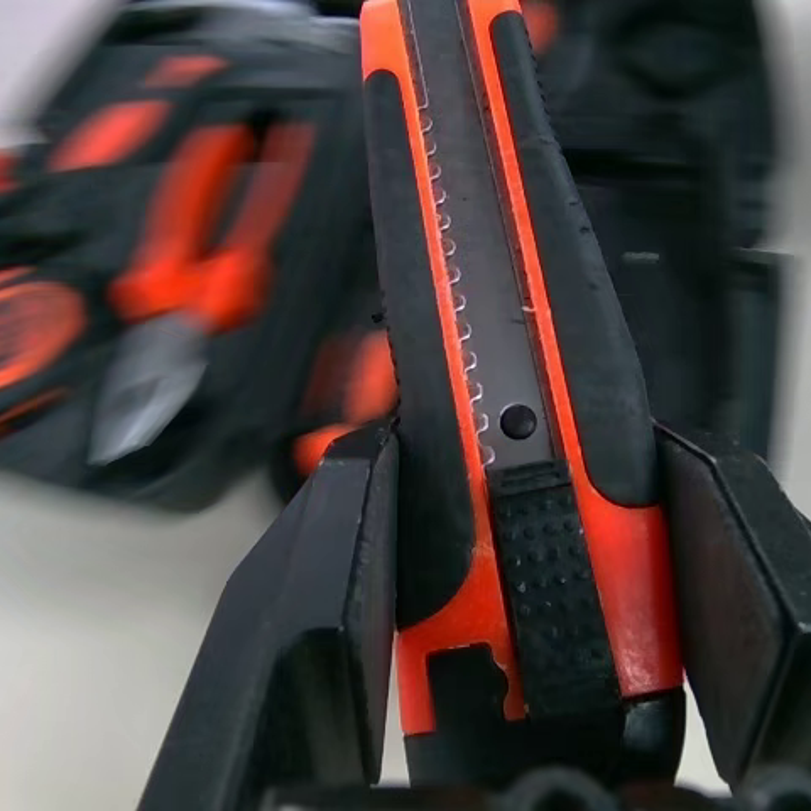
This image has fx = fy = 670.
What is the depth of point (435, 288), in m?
0.102
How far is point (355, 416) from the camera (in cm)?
19.6
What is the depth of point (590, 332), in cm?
9.6
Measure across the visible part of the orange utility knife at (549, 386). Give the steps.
Physical size ≈ 3.4 cm
Edges: (400, 395), (643, 381)
Apparent size = √((643 − 400)² + (395 − 381)²) = 243 px
